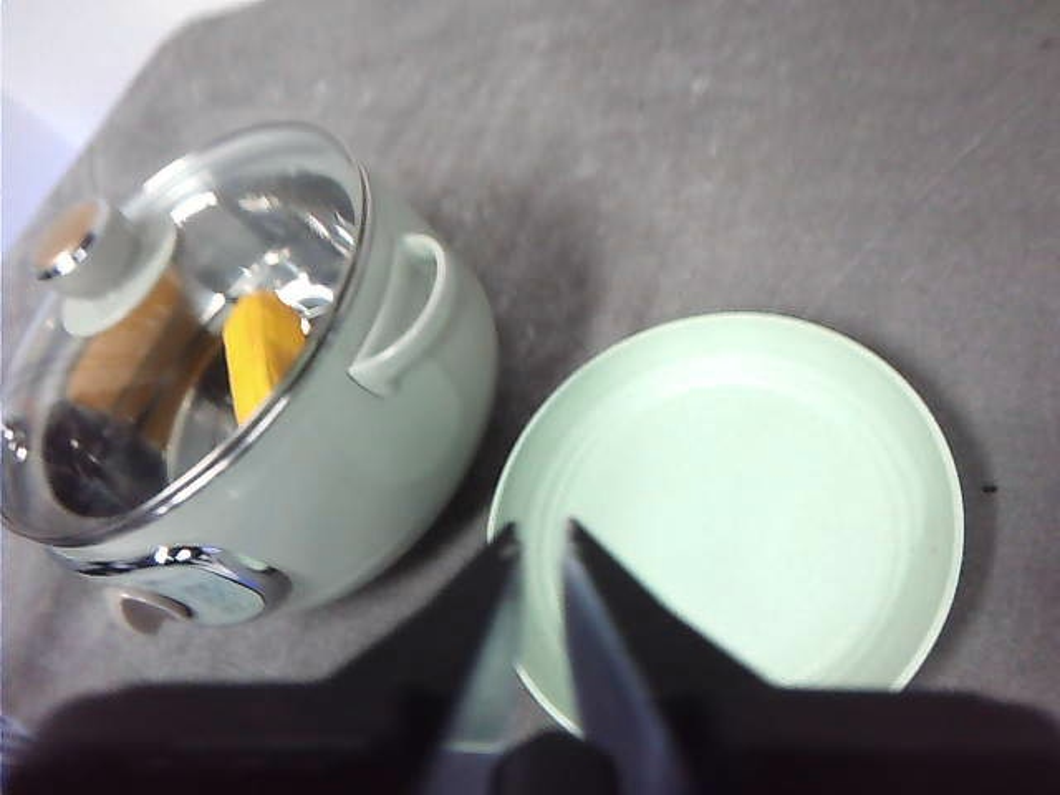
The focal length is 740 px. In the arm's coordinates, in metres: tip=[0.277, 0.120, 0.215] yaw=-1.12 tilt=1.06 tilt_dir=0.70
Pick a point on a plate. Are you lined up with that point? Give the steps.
Plate: pixel (759, 467)
Spot straight below the gripper: (755, 756)
Error right in the image ≈ 0.023 m
Error up in the image ≈ 0.113 m
Image right, in the arm's axes = (cos(yaw), sin(yaw)) = (cos(-1.12), sin(-1.12)) = (0.436, -0.900)
Image up, in the arm's axes = (-sin(yaw), cos(yaw)) = (0.900, 0.436)
Move = error right × image right + error up × image up = 0.023 × (0.436, -0.900) + 0.113 × (0.900, 0.436) = (0.112, 0.029) m
Target = tip + move = (0.277, 0.120) + (0.112, 0.029) = (0.389, 0.149) m
Distance to move = √(0.112² + 0.029²) = 0.116 m
Lined up (within 0.02 m)? 0.116 ≥ 0.02, so no
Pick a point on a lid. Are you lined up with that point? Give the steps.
Lid: pixel (130, 360)
Spot straight below the gripper: (755, 756)
Error right in the image ≈ -0.295 m
Error up in the image ≈ 0.206 m
Image right, in the arm's axes = (cos(yaw), sin(yaw)) = (cos(-1.12), sin(-1.12)) = (0.436, -0.900)
Image up, in the arm's axes = (-sin(yaw), cos(yaw)) = (0.900, 0.436)
Move = error right × image right + error up × image up = -0.295 × (0.436, -0.900) + 0.206 × (0.900, 0.436) = (0.057, 0.355) m
Target = tip + move = (0.277, 0.120) + (0.057, 0.355) = (0.334, 0.475) m
Distance to move = √(0.057² + 0.355²) = 0.360 m
Lined up (within 0.02 m)? 0.360 ≥ 0.02, so no
